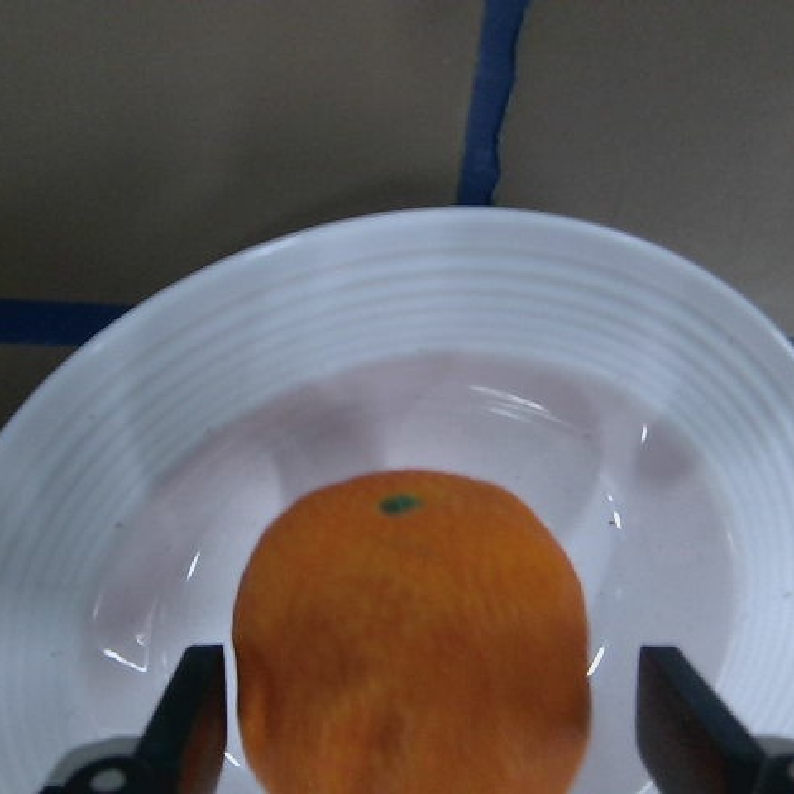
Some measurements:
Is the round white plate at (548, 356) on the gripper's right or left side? Going by the photo, right.
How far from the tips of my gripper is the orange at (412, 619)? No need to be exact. About 3 centimeters from the orange at (412, 619).
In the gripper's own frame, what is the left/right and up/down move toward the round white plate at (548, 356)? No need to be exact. It's 3 centimeters right and 7 centimeters up.
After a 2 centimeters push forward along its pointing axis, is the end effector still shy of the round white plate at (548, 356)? No.
